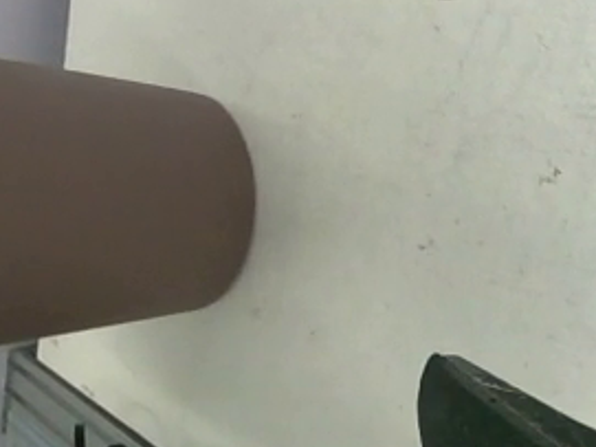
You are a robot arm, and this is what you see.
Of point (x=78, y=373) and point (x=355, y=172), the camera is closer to point (x=355, y=172).
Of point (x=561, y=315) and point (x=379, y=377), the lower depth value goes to point (x=561, y=315).
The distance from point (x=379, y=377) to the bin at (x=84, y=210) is 7.6 in.
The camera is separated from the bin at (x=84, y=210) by 18.5 in.
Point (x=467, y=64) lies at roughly 18.1 in from the camera.
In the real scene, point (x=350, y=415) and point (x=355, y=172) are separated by 5.6 in, point to point.
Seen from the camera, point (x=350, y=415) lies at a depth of 20.4 in.
